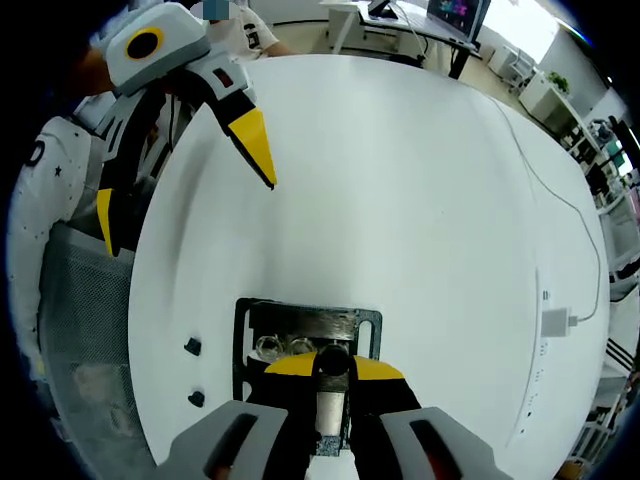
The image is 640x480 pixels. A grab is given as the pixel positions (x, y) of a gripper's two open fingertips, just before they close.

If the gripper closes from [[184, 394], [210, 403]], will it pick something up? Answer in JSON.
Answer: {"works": true}

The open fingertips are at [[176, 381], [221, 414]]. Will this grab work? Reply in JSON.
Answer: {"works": true}

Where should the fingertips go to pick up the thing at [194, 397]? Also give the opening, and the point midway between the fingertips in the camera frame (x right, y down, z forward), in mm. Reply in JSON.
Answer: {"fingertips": [[185, 386], [211, 410]], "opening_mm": 40, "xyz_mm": [-145, 160, 158]}

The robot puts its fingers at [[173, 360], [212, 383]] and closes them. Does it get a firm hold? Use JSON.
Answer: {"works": false, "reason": "misses"}

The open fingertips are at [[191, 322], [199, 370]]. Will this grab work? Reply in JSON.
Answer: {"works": false, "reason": "slips"}

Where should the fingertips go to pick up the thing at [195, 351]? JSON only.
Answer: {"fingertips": [[179, 341], [209, 352]]}

